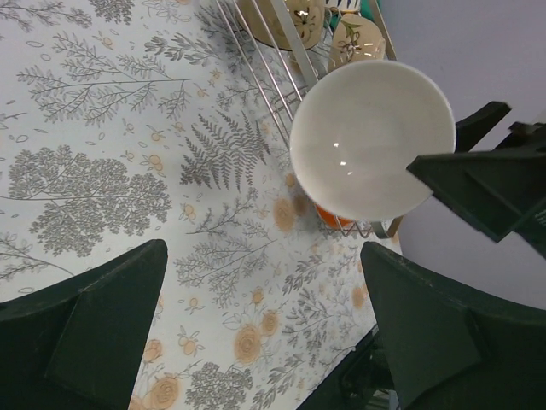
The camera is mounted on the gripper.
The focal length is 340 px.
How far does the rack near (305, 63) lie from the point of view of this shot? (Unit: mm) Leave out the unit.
357
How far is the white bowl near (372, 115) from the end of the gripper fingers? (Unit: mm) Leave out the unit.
170
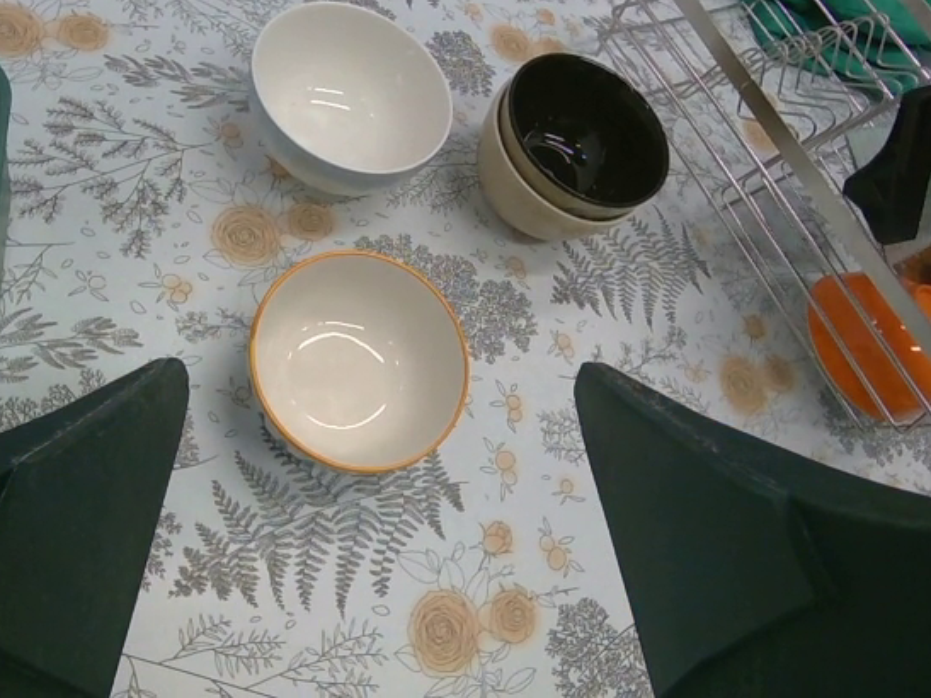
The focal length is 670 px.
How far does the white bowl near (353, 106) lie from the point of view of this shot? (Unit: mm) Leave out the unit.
419
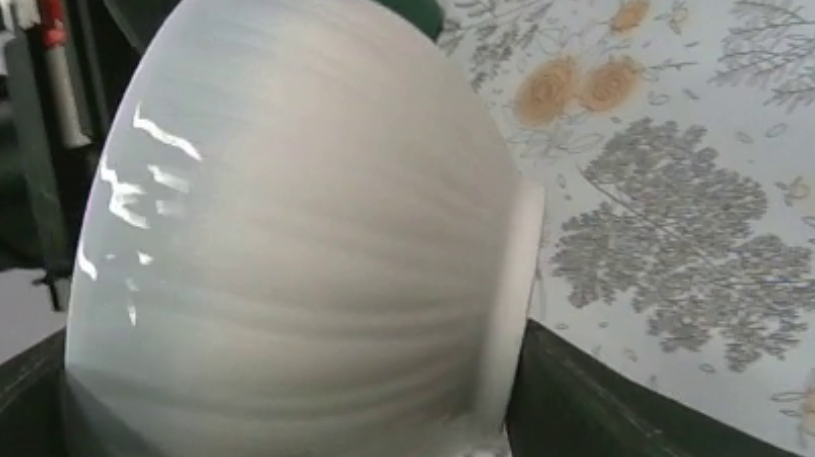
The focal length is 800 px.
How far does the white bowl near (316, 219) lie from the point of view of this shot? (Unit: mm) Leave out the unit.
111
